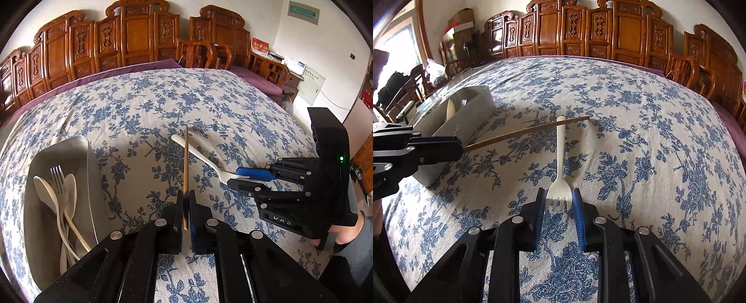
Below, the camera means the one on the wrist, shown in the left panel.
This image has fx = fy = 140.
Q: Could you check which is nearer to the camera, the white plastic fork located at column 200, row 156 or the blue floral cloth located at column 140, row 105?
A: The white plastic fork
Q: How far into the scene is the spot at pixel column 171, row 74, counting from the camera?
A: 486 mm
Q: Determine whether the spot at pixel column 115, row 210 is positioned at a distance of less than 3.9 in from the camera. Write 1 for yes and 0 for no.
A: 0
